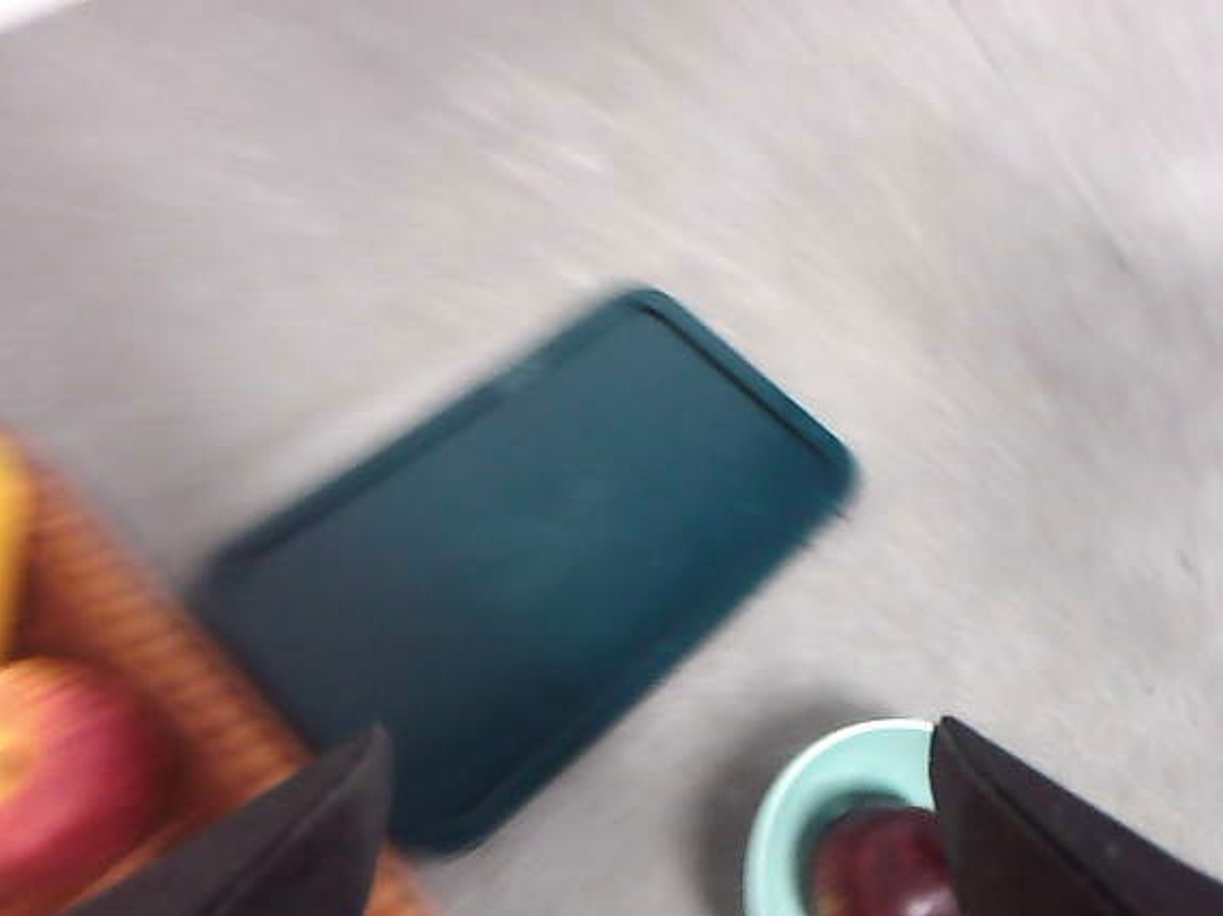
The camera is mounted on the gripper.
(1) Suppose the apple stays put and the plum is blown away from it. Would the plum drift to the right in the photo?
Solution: yes
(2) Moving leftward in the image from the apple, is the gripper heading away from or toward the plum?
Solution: away from
